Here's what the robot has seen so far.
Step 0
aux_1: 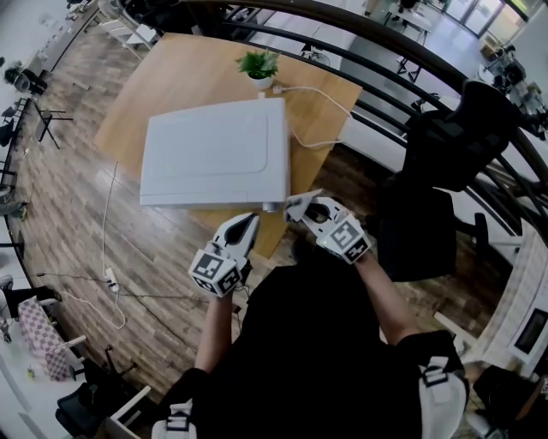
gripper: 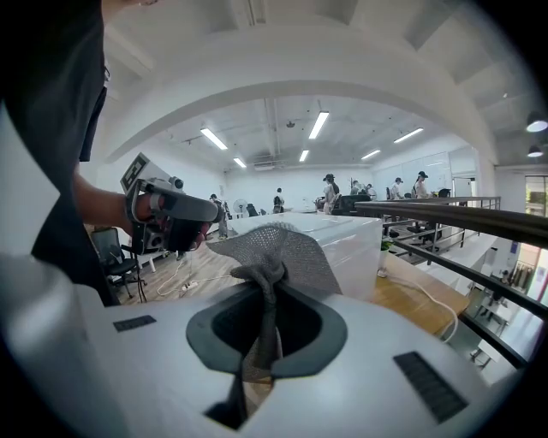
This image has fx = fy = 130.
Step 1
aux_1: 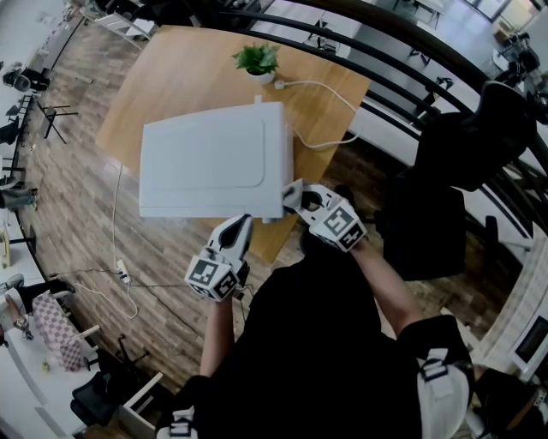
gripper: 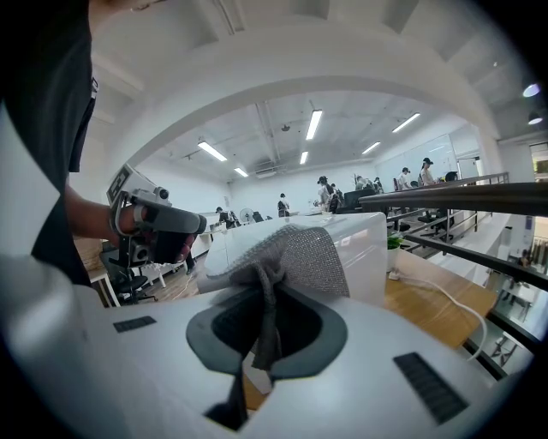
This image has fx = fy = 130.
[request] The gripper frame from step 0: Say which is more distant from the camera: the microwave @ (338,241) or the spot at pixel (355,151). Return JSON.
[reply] {"estimate": "spot at pixel (355,151)"}
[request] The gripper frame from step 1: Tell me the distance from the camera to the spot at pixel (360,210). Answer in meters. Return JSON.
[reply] {"estimate_m": 1.07}
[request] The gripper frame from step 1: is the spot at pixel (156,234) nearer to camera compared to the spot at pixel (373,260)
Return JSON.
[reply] {"estimate": true}
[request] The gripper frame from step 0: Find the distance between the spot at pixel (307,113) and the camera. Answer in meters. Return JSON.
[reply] {"estimate_m": 3.02}
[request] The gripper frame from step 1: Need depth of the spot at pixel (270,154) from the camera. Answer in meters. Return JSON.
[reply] {"estimate_m": 4.91}
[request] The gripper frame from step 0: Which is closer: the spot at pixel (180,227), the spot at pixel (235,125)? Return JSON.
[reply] {"estimate": "spot at pixel (180,227)"}
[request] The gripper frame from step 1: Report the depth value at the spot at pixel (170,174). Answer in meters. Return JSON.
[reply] {"estimate_m": 3.02}
